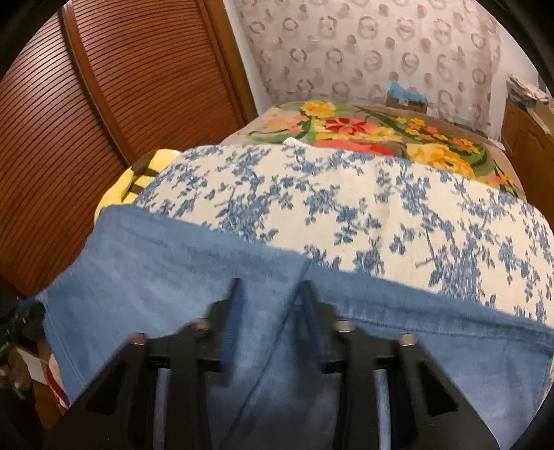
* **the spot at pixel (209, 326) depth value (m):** 0.079
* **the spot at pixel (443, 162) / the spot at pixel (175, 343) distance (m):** 0.916
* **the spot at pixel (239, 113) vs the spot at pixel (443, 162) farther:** spot at pixel (239, 113)
